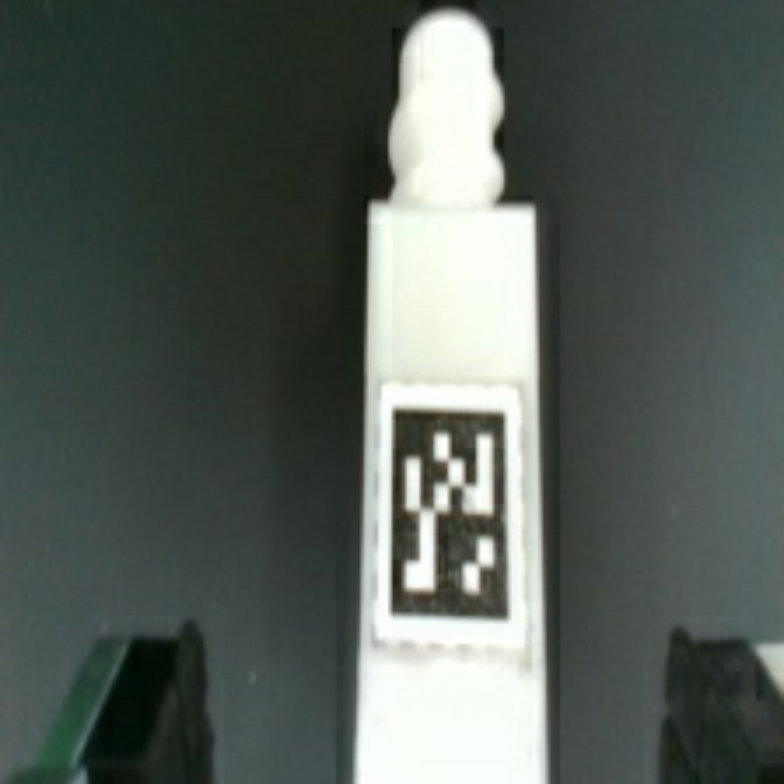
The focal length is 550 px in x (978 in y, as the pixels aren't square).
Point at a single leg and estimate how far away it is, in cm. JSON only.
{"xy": [456, 386], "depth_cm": 9.7}
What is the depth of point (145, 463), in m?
0.127
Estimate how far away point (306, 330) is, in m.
0.131
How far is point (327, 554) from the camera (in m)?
0.123
